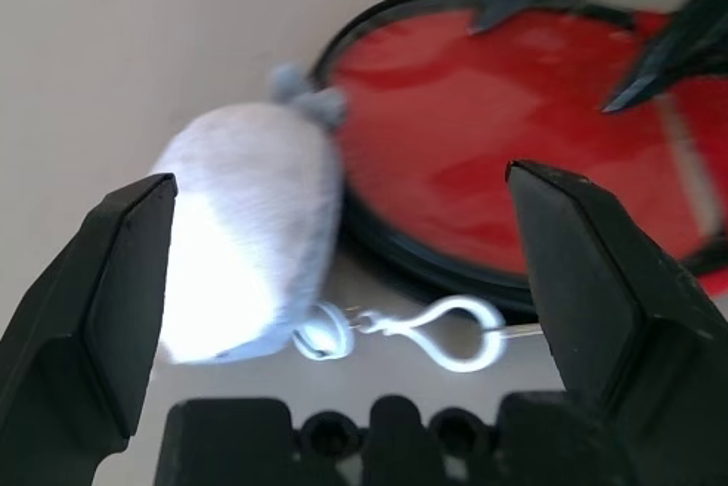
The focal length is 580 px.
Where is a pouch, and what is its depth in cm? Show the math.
Location: (250, 232)
Endpoints: (248, 102), (248, 358)
Apparent size = 358 − 102 = 256 px
Actual size ≈ 8.1 cm
Distance = focal length × actual size / apparent size = 580 × 8.1 / 256 = 18.4 cm
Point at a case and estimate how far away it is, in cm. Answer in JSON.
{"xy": [417, 253], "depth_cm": 21.2}
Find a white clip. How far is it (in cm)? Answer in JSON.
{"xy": [427, 331], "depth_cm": 20.4}
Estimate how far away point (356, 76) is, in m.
0.271
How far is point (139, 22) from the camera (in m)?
0.326
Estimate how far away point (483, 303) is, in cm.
20.0
